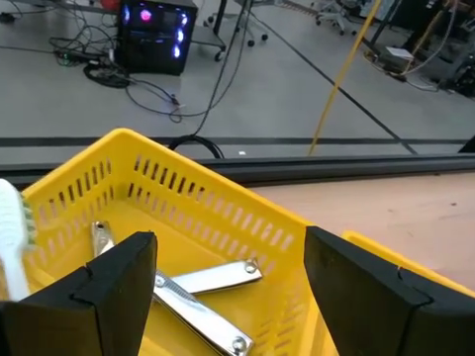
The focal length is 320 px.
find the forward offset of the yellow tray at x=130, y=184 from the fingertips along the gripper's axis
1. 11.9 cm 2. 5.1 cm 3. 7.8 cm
1
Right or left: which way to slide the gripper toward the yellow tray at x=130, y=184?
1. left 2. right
1
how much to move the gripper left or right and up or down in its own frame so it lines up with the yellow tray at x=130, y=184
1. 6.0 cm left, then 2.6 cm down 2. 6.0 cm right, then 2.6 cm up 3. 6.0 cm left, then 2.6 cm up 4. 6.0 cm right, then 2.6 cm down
1
